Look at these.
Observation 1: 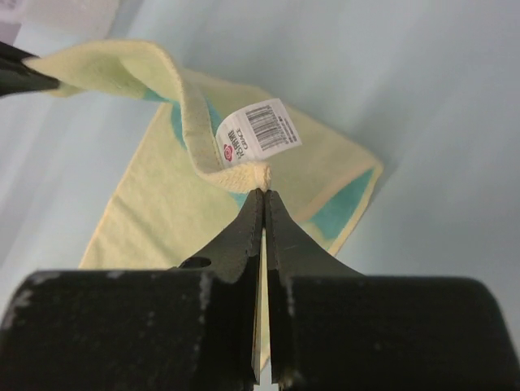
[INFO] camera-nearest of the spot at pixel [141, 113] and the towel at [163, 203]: towel at [163, 203]
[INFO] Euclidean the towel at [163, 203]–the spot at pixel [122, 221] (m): 0.060
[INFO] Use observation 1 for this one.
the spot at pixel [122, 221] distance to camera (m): 0.353
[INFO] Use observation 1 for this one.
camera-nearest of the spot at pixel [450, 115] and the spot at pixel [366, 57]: spot at pixel [450, 115]
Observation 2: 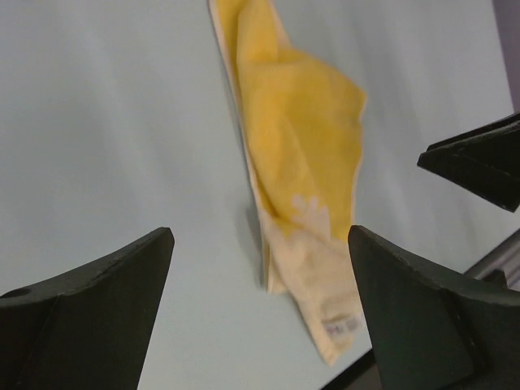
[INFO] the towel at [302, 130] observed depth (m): 0.351
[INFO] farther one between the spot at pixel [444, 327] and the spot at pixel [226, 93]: spot at pixel [226, 93]
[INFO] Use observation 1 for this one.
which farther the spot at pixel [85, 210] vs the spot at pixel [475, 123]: spot at pixel [85, 210]
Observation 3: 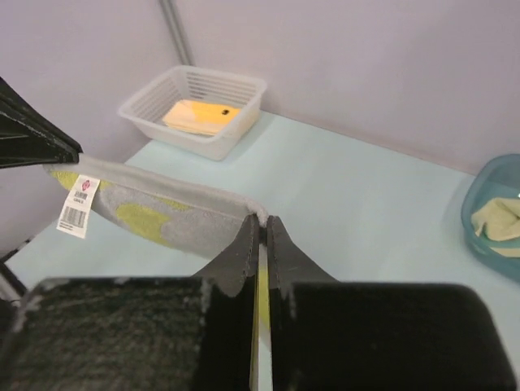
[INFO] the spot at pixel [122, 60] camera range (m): 0.832
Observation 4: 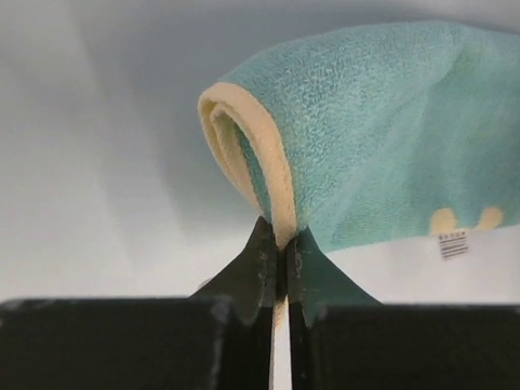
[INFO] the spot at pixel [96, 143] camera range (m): 0.187
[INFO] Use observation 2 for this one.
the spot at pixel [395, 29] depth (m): 0.427
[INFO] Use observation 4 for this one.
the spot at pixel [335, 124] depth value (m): 0.142
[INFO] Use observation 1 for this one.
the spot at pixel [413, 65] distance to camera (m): 0.256
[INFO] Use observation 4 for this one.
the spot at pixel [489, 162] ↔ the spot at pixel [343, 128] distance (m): 0.156
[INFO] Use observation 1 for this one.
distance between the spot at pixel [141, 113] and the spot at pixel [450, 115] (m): 0.341
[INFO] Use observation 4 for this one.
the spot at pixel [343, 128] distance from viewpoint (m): 0.146
